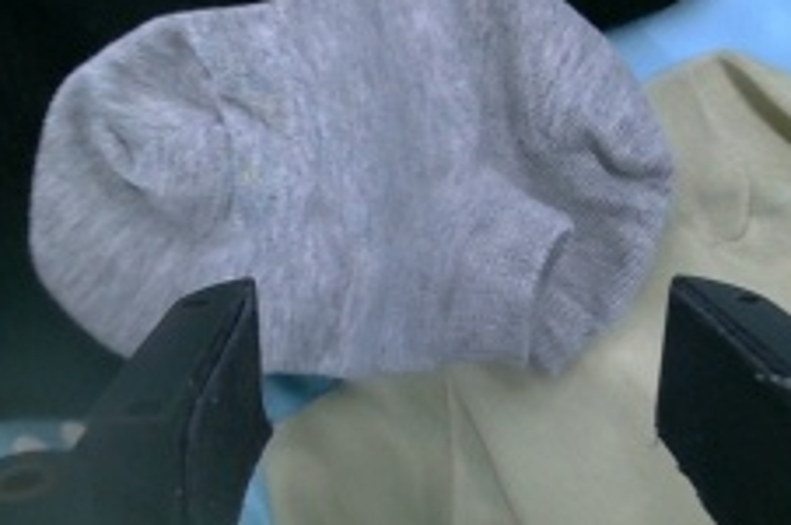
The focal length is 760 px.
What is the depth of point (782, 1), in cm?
16.2
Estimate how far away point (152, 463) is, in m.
0.068
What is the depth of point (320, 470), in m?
0.160
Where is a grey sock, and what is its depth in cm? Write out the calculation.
Pixel: (372, 141)
Opposite edges: (40, 154), (666, 154)
Size in the image = 666 - 40 = 626 px
Physical size ~ 12.2 cm
Distance = focal length * physical size / size in the image = 760 * 12.2 / 626 = 14.8 cm
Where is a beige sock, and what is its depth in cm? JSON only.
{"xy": [491, 467], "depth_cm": 15.4}
